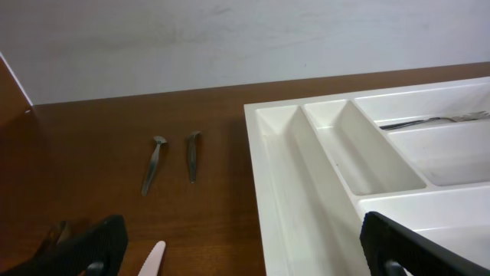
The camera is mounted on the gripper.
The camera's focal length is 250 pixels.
The white tray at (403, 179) lies ahead of the gripper tips, along the gripper axis, by 6.3 inches.
Looking down the gripper's axis, the fingertips are behind the shiny utensil handle at (154, 161) by 10.4 inches.
The arm's lateral step to align the jaws with the white tray is 7.0 inches right.
The lateral move that lines the hand up with the shiny utensil handle at (154, 161) is 5.7 inches left.
